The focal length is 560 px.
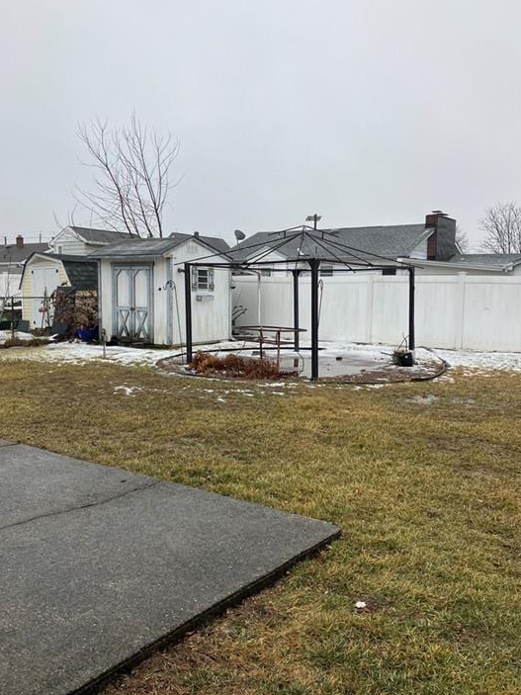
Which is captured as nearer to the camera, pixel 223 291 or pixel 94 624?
pixel 94 624

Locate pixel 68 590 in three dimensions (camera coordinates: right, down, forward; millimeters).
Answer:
(-823, 1044, 2396)

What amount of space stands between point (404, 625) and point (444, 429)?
3452 mm

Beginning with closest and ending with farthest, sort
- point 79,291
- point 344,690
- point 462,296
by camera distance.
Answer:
point 344,690 → point 462,296 → point 79,291

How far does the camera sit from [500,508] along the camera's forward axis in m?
3.48

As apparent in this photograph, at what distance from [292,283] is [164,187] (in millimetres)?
10996

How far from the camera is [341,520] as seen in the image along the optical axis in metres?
3.25

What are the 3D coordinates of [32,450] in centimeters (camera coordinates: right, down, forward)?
(-189, 85, 465)

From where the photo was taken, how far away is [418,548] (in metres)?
2.90

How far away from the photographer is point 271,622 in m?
2.25

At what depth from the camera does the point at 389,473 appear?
408 cm

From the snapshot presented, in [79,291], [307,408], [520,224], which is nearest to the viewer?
[307,408]

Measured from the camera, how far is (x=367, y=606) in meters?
2.36

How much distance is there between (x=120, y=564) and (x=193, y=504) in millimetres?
841

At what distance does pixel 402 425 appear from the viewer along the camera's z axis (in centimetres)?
556

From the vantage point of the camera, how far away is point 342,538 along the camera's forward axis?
301 centimetres

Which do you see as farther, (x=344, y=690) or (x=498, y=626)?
(x=498, y=626)

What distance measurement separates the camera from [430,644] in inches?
83.1

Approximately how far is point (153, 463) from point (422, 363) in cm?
716

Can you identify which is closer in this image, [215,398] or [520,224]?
[215,398]

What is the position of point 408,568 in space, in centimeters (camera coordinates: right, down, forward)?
(71, 106, 268)

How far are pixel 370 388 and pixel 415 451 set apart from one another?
3148 millimetres

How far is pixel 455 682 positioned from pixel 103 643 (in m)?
1.24
